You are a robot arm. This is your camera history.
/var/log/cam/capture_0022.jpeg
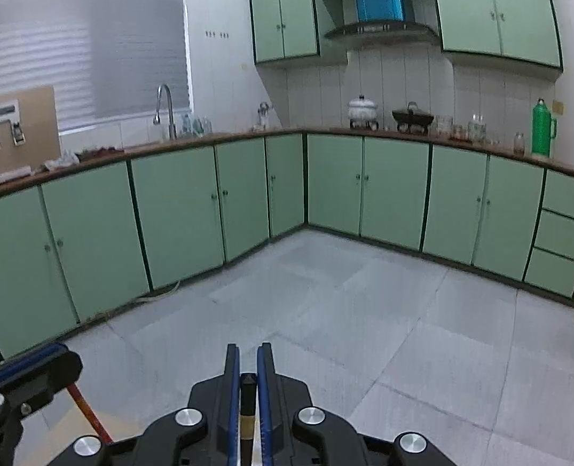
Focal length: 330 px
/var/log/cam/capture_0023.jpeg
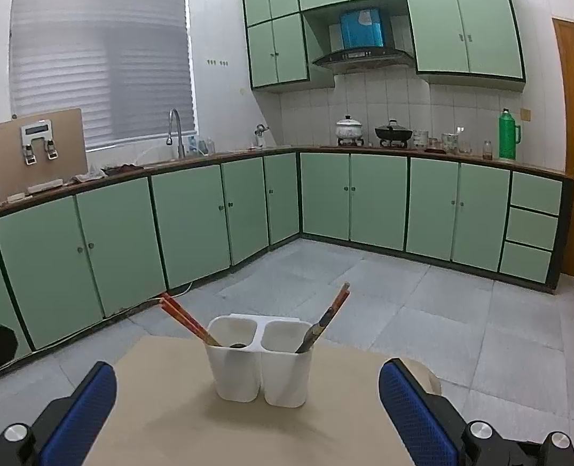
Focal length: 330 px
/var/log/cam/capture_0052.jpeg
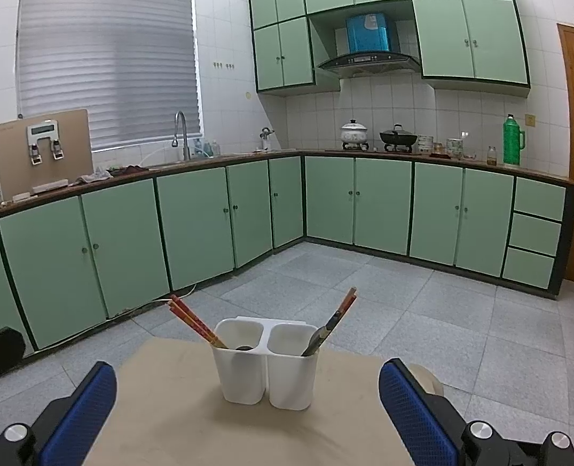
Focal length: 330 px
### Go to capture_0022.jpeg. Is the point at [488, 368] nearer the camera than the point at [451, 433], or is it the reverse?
The point at [451, 433]

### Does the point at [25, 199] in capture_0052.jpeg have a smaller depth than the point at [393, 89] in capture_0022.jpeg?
Yes

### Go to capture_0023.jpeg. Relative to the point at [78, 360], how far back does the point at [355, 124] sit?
131.3 centimeters

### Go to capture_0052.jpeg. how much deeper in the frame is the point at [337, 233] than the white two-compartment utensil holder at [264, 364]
225.7 centimeters

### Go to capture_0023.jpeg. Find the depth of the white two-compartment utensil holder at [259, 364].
41.9 centimeters

